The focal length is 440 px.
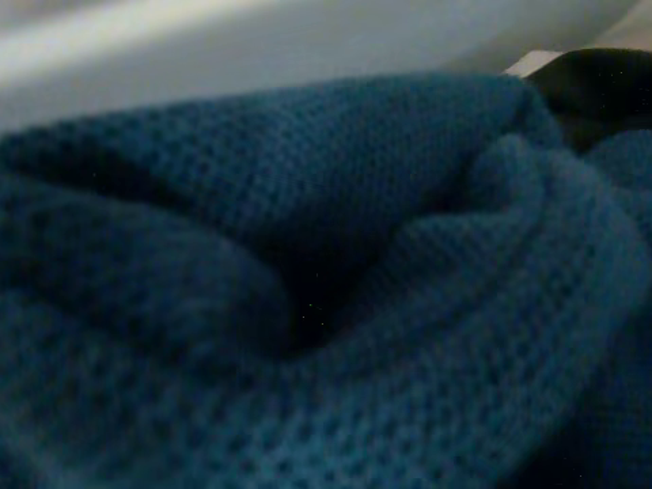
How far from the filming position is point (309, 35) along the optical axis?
0.466 ft

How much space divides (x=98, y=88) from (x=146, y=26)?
0.084ft

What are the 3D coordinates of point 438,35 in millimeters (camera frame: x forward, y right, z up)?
(143, 37, 68)

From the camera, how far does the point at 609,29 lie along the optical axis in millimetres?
144

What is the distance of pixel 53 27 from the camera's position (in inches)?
5.45

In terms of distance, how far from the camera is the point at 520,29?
0.143 meters

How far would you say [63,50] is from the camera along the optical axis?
140 millimetres

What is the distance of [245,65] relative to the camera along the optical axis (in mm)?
144

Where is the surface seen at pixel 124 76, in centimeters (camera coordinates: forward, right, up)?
(14.4, -6.6, 5.5)

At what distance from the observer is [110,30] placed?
0.457ft

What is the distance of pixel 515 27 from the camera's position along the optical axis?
143mm

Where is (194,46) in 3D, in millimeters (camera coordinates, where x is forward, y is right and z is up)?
(142, -42, 64)

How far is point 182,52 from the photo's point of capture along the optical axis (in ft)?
0.466

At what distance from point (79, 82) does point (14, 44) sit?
22 millimetres
